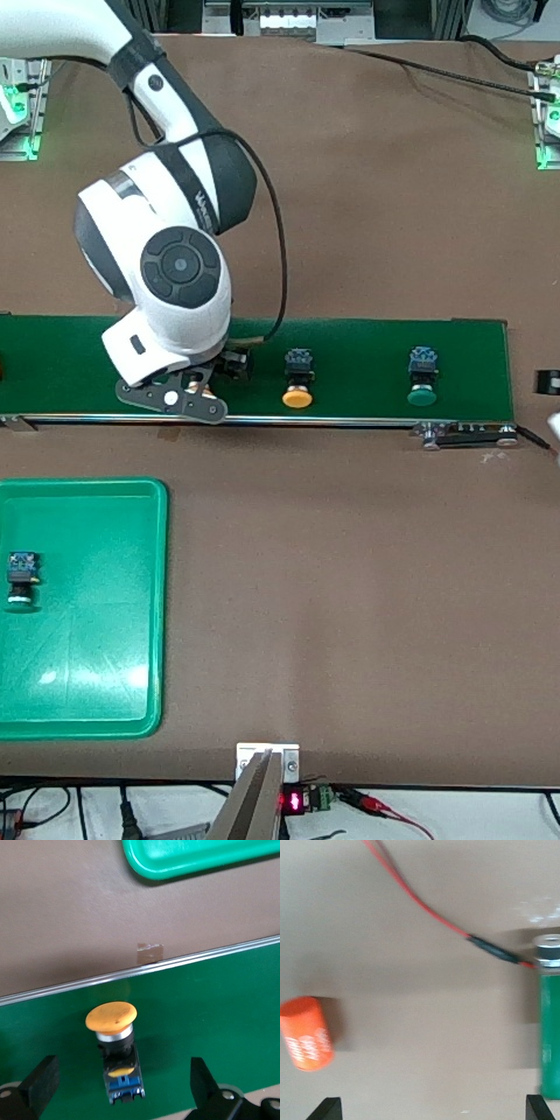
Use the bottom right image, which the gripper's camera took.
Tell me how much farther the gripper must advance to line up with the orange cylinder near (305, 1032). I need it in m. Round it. approx. 0.19 metres
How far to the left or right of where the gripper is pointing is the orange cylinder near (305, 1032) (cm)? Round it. left by 16 centimetres
